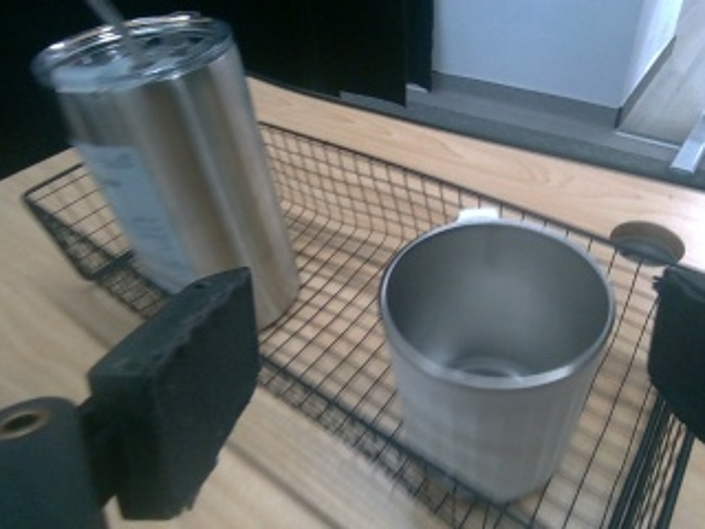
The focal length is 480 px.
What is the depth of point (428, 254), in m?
0.212
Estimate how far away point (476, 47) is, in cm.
185.5
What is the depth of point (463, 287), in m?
0.233
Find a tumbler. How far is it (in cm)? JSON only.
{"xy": [170, 142], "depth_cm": 21.1}
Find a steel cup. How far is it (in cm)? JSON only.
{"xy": [499, 349], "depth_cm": 25.5}
